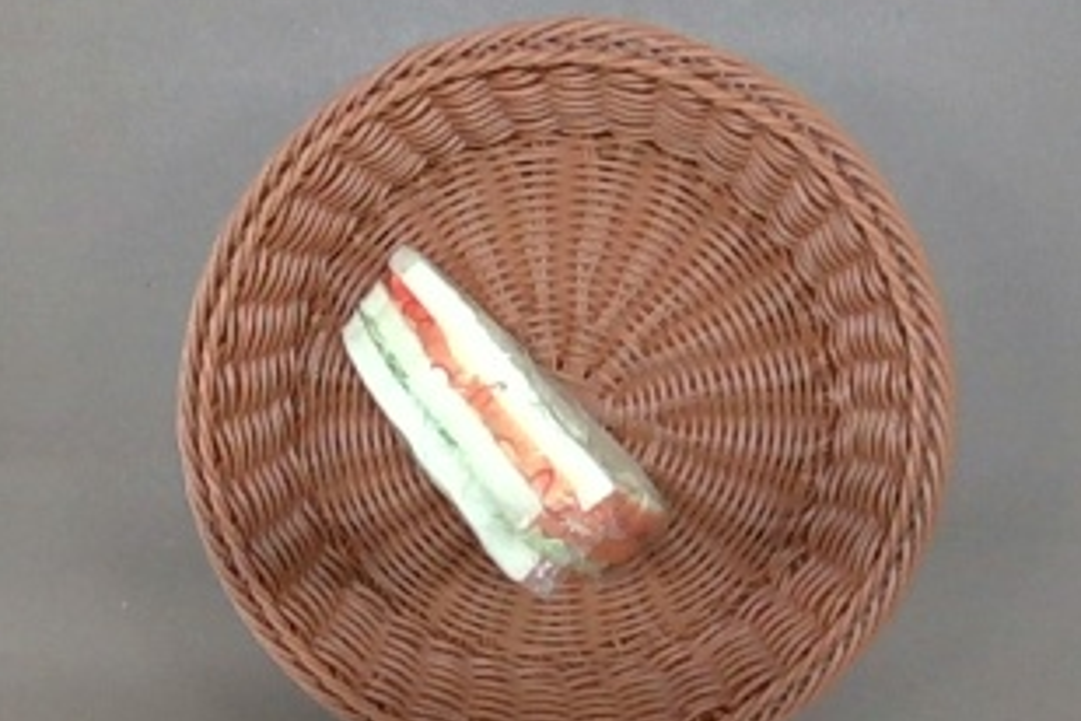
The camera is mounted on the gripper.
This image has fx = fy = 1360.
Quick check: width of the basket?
It's about 29.2 cm across.
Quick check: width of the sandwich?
It's about 5.4 cm across.
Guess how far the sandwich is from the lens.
It's roughly 47.4 cm from the lens.
